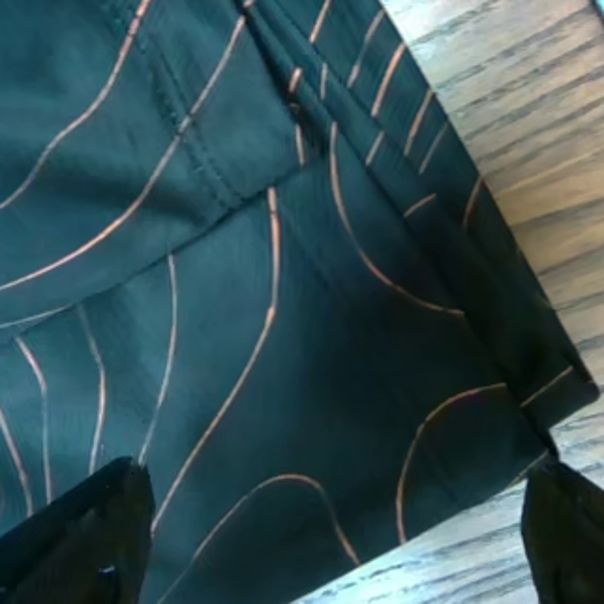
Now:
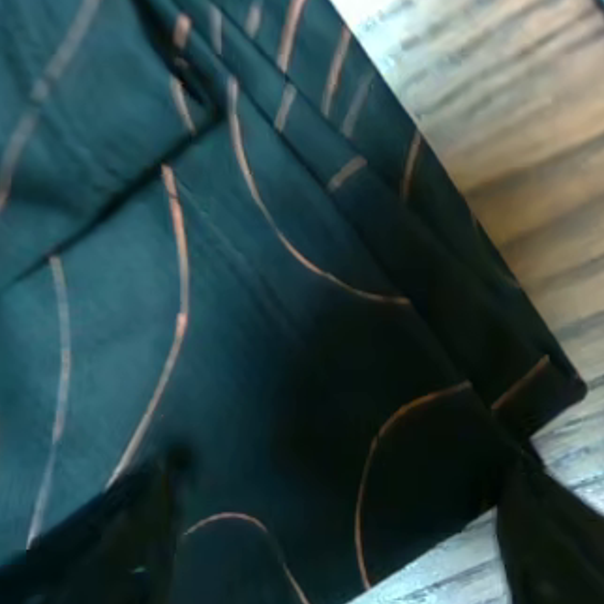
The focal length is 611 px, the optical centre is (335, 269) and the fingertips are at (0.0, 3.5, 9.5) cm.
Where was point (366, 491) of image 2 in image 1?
[410, 465]
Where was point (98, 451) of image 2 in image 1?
[192, 416]
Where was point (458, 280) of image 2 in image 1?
[501, 298]
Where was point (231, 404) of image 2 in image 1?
[305, 385]
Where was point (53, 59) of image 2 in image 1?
[197, 99]
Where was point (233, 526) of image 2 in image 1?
[296, 485]
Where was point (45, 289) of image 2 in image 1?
[161, 282]
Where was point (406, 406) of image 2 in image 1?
[451, 398]
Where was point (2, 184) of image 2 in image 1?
[142, 195]
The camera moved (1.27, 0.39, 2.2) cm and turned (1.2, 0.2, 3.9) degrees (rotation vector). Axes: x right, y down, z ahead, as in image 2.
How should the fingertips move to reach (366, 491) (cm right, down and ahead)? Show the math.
Same point in image 1: (410, 465)
Lens distortion: small
With the camera's turn undone = (410, 465) rotated by (-1.2, -0.2, -3.9) degrees = (422, 474)
Disparity in x = 422 − 366 = 56 px
Pixels from centre = 422 − 335 = 87 px
Depth = (focal length × move right − pixels from centre × move ahead) ÷ disparity = (611 × 1.27 − 87 × 2.2) ÷ 56 = (775.97 − 191.4) ÷ 56 = 584.57 ÷ 56 = 10.4 cm
Right of the camera = (x − centre x) × depth ÷ focal length = (366 − 335) × 10.4 ÷ 611 = 0.5 cm
Down from the camera = (y − centre y) × depth ÷ focal length = (491 − 269) × 10.4 ÷ 611 = 3.8 cm
From the fingertips = (right, down, depth) − fingertips = (0.5, 3.8, 10.4) − (0.0, 3.5, 9.5) = (0.5, 0.3, 0.9) cm
Is that point where the fingertips would close? maybe
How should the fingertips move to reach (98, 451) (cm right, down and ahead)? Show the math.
Same point in image 1: (192, 416)
Lens distortion: small
With the camera's turn undone = (192, 416) rotated by (-1.2, -0.2, -3.9) degrees = (200, 439)
Disparity in x = 200 − 98 = 102 px
Pixels from centre = 200 − 335 = -135 px
Depth = (focal length × move right − pixels from centre × move ahead) ÷ disparity = (611 × 1.27 − (-135) × 2.2) ÷ 102 = (775.97 − (-297)) ÷ 102 = 1072.97 ÷ 102 = 10.5 cm
Right of the camera = (x − centre x) × depth ÷ focal length = (98 − 335) × 10.5 ÷ 611 = -4.1 cm
Down from the camera = (y − centre y) × depth ÷ focal length = (451 − 269) × 10.5 ÷ 611 = 3.1 cm
From the fingertips = (right, down, depth) − fingertips = (-4.1, 3.1, 10.5) − (0.0, 3.5, 9.5) = (-4.1, -0.4, 1.0) cm
Is that point where the fingertips would close? maybe
